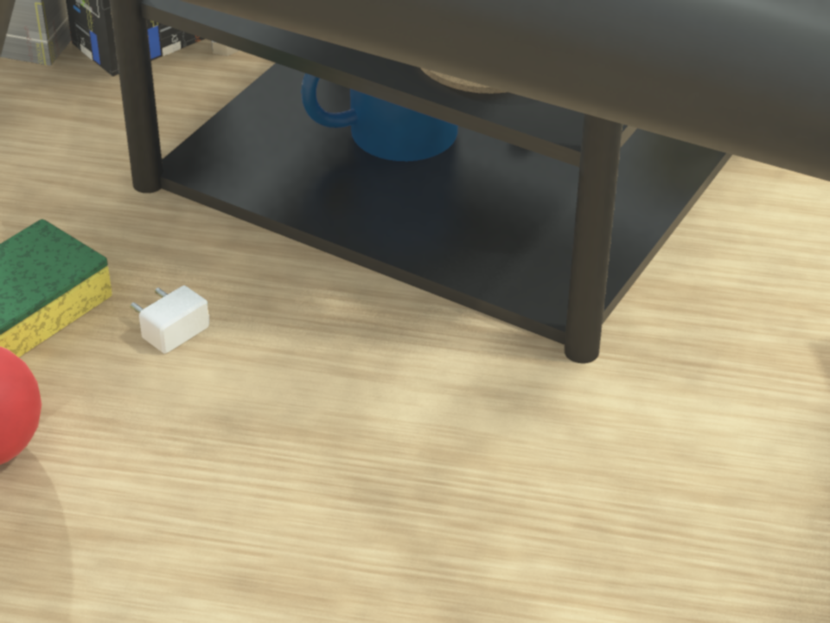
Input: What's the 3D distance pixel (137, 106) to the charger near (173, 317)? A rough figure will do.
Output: about 160 mm
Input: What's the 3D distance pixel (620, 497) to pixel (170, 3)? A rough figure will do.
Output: about 406 mm
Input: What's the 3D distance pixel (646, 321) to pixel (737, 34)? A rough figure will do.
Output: about 536 mm
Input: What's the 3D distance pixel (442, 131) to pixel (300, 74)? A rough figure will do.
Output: about 137 mm
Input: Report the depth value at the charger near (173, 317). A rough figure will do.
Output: about 1032 mm
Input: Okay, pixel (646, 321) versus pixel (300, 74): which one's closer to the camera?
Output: pixel (646, 321)
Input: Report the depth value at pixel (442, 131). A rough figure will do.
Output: about 1167 mm
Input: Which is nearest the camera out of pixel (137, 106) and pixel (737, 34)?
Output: pixel (737, 34)
